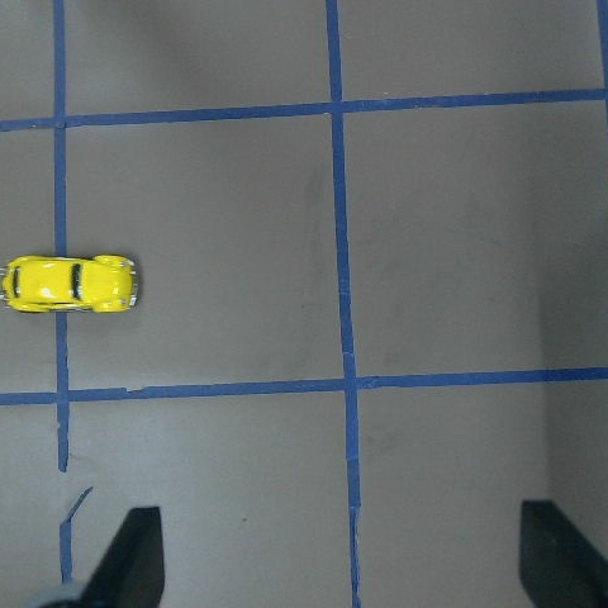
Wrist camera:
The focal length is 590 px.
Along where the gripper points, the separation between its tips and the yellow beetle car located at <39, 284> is 32.5 cm.
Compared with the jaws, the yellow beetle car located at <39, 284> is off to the left.
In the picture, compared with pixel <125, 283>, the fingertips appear lower.
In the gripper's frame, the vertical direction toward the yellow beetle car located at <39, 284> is up.
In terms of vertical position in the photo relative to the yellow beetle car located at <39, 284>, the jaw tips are further down.
